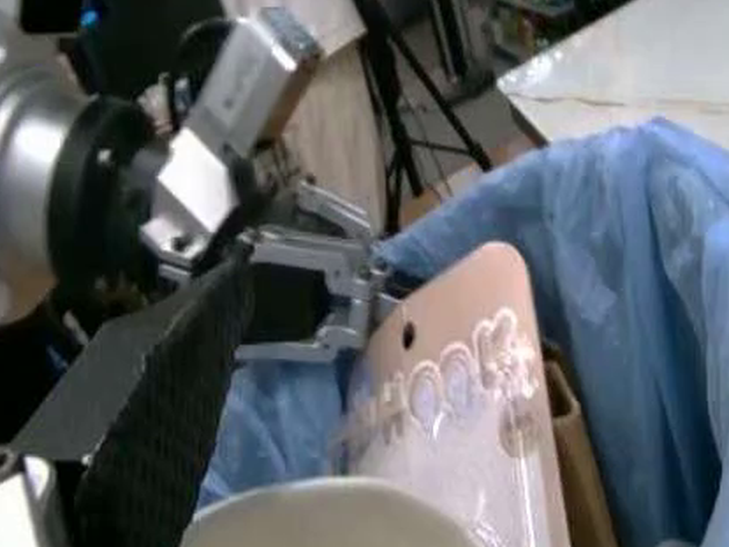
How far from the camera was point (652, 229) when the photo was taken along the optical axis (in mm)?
168

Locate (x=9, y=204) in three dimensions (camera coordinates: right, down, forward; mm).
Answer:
(-131, -19, 230)

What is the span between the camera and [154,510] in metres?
0.09

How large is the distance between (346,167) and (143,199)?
103.9cm

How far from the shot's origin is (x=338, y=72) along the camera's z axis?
3.924ft

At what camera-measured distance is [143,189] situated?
227mm

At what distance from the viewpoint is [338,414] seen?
22.5 cm

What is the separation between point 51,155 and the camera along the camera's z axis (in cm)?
22.7

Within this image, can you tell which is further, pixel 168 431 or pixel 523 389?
pixel 523 389

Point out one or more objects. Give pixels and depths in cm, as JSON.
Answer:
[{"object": "pale card", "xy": [467, 419], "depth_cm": 17.3}]

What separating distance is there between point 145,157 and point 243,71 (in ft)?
0.16

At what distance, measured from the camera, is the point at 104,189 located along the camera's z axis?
231 mm

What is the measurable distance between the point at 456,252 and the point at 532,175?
3.9 centimetres

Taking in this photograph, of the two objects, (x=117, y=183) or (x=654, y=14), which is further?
(x=654, y=14)

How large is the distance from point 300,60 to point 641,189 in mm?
124

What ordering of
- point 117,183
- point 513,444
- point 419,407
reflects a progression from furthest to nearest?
point 117,183, point 419,407, point 513,444

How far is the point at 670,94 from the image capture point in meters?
0.50

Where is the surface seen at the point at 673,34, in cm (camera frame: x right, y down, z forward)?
(35.1, -20.4, 60.2)
